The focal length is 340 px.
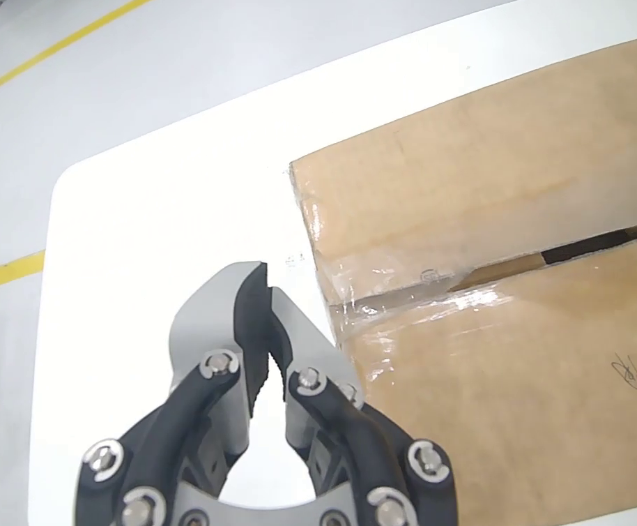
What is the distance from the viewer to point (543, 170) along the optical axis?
0.209 metres

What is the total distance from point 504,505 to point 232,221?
38.5 centimetres

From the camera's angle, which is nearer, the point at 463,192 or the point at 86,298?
the point at 463,192

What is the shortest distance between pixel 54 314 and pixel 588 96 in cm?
62.3

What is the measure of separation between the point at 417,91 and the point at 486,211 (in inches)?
12.01

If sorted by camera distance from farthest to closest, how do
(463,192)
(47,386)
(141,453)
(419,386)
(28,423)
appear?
1. (28,423)
2. (47,386)
3. (463,192)
4. (419,386)
5. (141,453)

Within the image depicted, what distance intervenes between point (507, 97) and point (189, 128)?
434 millimetres

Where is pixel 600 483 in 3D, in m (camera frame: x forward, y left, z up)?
(0.156, -0.134, -0.103)

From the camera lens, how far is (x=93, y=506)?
0.056 metres

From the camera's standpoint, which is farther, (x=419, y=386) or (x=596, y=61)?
(x=596, y=61)

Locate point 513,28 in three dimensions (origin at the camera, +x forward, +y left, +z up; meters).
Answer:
(0.450, -0.242, 0.291)

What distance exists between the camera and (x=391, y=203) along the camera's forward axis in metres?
0.219

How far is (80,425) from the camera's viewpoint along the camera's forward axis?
1.226 feet

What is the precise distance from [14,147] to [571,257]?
2.296 metres

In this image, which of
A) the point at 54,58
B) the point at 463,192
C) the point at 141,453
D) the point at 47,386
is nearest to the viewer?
the point at 141,453

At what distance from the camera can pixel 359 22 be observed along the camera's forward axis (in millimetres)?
1353

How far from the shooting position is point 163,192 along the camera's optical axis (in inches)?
18.69

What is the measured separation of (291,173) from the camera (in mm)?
245

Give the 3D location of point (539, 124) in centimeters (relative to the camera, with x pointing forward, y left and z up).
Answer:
(22.0, -13.3, 8.3)

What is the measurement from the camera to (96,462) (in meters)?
0.063

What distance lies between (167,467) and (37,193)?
190.3cm

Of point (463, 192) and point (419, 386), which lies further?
point (463, 192)

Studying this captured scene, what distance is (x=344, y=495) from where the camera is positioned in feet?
0.204
